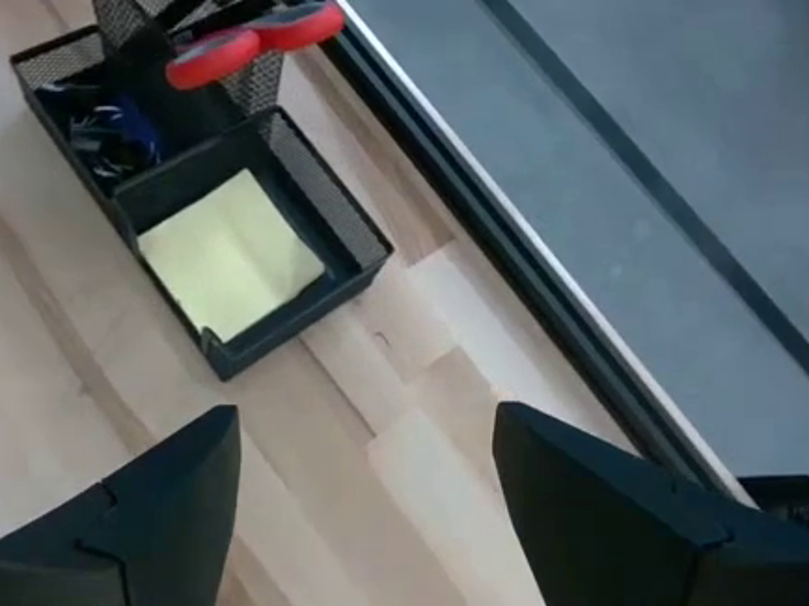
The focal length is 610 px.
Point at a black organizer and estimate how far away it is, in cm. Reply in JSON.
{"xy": [224, 127], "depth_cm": 35.3}
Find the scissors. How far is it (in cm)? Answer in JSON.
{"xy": [274, 28], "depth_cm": 22.9}
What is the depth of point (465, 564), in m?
0.320
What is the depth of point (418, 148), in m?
0.378
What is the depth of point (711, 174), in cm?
154.6
